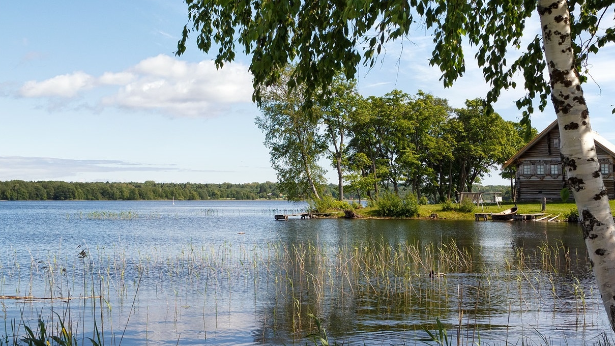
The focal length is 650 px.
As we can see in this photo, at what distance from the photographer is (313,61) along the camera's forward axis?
24.7 feet

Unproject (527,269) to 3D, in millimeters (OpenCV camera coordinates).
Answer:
(6865, 3031, 21737)

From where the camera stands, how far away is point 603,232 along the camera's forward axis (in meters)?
7.13

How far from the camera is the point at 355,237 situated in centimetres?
3478

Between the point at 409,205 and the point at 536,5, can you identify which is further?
the point at 409,205

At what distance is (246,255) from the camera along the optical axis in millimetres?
26776

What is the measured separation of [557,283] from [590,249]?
1250 centimetres

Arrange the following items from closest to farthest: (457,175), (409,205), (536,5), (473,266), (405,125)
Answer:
(536,5)
(473,266)
(409,205)
(405,125)
(457,175)

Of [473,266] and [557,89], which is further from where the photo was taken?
[473,266]

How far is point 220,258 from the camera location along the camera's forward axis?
25.5m

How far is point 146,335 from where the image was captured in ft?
39.8

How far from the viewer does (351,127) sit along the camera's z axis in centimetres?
6774

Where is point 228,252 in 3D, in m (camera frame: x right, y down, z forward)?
(-3.47, 3.45, 28.24)

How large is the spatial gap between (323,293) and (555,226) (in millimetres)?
30302

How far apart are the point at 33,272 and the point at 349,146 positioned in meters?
52.8

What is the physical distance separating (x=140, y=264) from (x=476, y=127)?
5516 cm

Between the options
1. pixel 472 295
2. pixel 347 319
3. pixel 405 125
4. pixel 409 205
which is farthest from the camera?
pixel 405 125

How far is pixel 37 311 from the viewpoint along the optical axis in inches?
549

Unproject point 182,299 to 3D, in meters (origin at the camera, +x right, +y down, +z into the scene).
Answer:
(-3.18, 3.23, 16.44)

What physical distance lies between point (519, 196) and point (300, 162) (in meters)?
19.6

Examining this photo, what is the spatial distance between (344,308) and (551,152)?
4731 cm

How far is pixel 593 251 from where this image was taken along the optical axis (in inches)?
283

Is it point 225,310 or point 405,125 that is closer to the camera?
point 225,310
